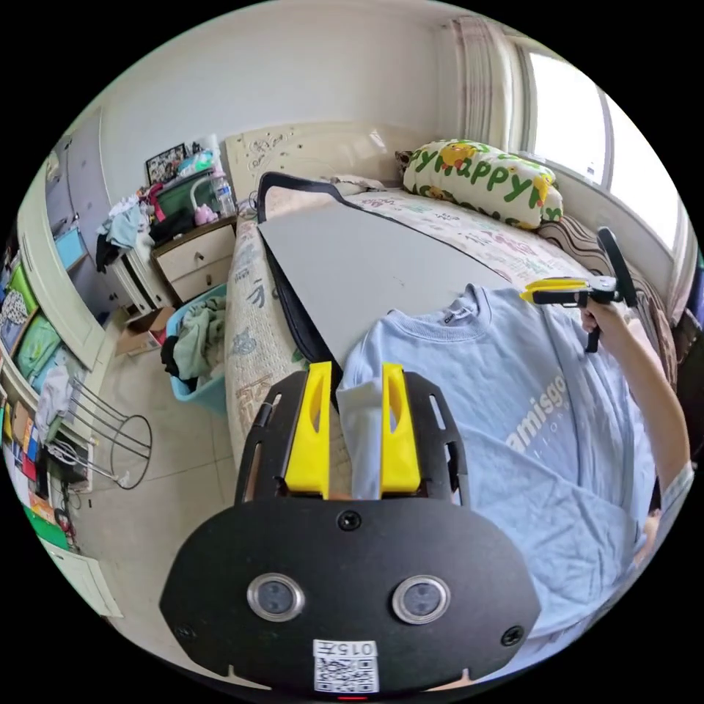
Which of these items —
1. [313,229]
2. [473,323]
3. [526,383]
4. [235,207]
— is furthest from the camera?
[235,207]

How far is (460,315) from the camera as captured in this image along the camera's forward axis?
0.297 m

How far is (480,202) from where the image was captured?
919mm

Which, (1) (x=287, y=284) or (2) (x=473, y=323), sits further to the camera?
(1) (x=287, y=284)

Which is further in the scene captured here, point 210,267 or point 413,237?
point 210,267

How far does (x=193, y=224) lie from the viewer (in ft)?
2.925

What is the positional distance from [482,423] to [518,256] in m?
0.695

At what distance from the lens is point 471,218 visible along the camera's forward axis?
2.676 feet

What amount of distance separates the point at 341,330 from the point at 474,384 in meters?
0.199

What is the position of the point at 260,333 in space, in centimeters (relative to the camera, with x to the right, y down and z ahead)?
(-16.8, -4.5, 34.6)

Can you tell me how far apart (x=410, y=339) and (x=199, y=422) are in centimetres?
92.8

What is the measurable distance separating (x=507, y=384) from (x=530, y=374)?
54 millimetres

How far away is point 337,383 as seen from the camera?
0.252m

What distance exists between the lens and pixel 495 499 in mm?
149

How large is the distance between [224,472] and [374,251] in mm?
891

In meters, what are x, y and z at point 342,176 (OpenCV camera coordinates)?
(-0.080, -1.213, 1.052)

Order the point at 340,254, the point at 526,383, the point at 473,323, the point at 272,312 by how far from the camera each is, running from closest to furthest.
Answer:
the point at 526,383
the point at 473,323
the point at 272,312
the point at 340,254

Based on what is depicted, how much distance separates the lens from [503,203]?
0.808 m

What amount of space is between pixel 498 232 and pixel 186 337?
51.81 inches

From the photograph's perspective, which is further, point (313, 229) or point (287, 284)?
point (313, 229)

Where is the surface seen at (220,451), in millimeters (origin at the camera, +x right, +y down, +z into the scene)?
(-523, 363, 655)

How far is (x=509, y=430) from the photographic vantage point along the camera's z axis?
0.192m

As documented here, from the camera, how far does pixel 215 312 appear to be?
2.145 ft
